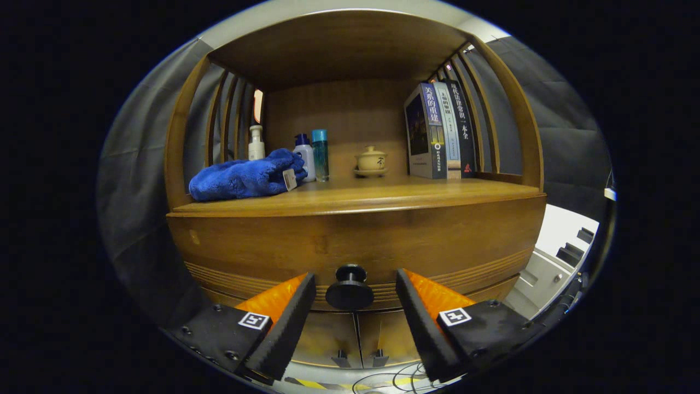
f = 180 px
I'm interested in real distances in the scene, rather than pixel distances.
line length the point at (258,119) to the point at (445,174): 22 inches
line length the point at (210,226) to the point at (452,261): 11 inches
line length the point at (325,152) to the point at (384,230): 13 inches
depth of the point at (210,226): 6 inches
